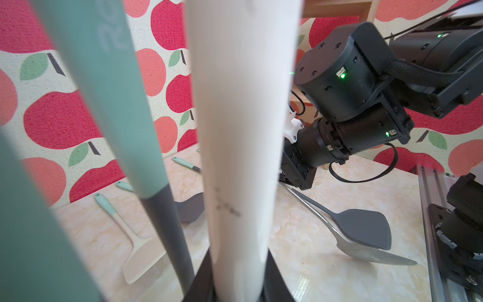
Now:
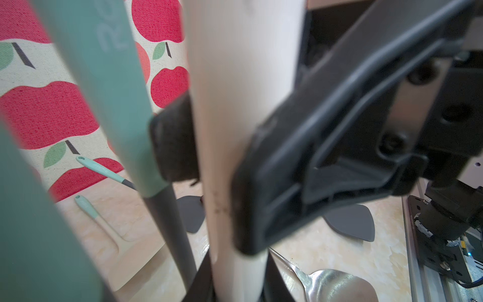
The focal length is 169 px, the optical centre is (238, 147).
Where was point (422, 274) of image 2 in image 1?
[445, 288]
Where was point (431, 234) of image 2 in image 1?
[455, 245]
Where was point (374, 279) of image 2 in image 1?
[391, 290]
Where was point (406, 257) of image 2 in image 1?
[427, 268]
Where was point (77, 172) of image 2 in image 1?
[97, 172]
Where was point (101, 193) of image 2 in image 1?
[118, 192]
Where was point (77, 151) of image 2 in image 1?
[98, 152]
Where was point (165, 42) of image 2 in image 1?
[180, 50]
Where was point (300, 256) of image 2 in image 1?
[311, 261]
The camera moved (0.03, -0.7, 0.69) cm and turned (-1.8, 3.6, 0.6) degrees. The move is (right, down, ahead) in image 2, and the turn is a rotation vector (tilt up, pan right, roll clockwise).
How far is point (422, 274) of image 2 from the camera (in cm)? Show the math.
Same point in image 1: (445, 288)
Lens distortion: small, but non-square pixels can throw off triangulation
Depth ≈ 31.3 cm
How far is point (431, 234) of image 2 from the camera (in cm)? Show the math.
Same point in image 1: (455, 245)
Lens distortion: small, but non-square pixels can throw off triangulation
Depth ≈ 35.7 cm
